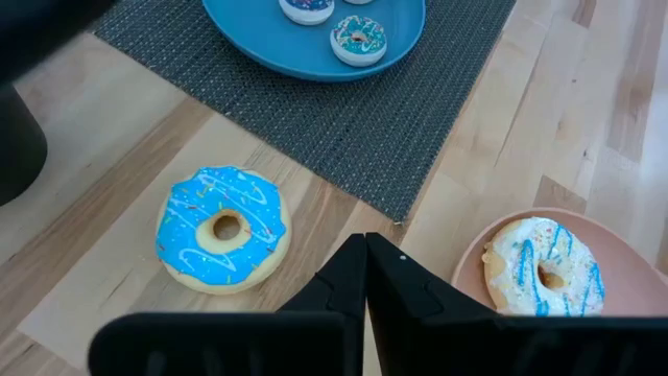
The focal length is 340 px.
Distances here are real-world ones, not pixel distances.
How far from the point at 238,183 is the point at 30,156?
0.437ft

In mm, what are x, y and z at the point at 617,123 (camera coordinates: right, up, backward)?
(307, 75, -366)

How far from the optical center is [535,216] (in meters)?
0.268

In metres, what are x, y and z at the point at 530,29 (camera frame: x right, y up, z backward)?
(0.230, 0.192, -0.396)

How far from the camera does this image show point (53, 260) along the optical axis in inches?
8.42

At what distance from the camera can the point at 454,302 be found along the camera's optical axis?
63 mm

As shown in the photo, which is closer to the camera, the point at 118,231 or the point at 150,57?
the point at 118,231

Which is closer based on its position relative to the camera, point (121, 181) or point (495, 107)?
point (121, 181)

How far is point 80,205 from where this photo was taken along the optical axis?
22.9 centimetres

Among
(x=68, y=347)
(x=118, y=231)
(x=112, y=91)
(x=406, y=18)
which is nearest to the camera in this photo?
(x=68, y=347)

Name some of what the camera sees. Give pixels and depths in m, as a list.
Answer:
- blue donut (222, 229): 0.226 m

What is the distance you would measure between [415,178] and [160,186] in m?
0.203

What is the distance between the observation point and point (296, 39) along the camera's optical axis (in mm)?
307

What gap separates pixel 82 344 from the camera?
20.2 centimetres

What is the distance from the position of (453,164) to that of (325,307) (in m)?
0.272

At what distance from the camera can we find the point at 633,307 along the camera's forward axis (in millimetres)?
271

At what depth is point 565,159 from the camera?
0.333 meters

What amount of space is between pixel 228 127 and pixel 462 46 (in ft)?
0.863
